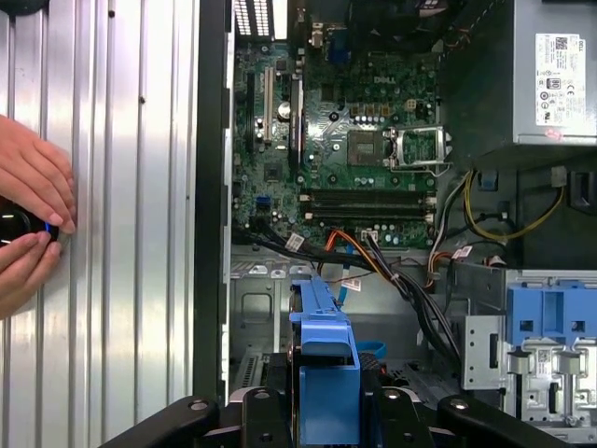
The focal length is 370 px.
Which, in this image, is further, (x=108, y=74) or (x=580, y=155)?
(x=108, y=74)

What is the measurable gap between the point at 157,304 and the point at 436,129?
39.8 cm

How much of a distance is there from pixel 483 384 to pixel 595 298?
0.114 meters

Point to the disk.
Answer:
(322,345)

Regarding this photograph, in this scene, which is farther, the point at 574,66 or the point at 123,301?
the point at 123,301

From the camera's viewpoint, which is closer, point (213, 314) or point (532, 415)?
point (213, 314)

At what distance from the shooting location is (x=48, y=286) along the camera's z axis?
45.1 centimetres

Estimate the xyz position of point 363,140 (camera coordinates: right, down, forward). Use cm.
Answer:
(8.0, -10.5, 44.3)

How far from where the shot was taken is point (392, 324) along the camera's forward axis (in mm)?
463

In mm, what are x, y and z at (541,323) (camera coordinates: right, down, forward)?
(196, 76, 293)

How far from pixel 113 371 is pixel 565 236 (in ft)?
1.755

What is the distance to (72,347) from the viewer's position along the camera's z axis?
1.479 feet

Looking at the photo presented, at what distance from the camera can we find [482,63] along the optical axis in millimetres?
357

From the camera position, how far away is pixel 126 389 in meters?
0.452

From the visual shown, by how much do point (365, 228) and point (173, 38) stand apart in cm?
33.4

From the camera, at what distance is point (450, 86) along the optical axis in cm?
42.8

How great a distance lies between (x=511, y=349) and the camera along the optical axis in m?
0.301

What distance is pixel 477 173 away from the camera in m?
0.456
